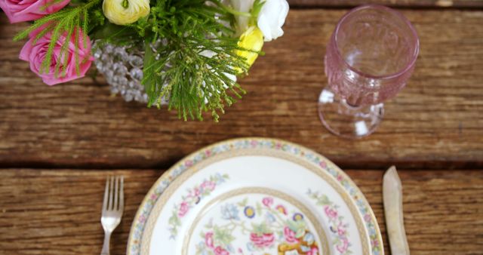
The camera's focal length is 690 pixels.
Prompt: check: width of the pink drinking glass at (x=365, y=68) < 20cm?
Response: Yes

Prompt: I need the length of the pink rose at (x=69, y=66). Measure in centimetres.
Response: 6.2

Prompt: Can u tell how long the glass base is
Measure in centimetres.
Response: 6.8

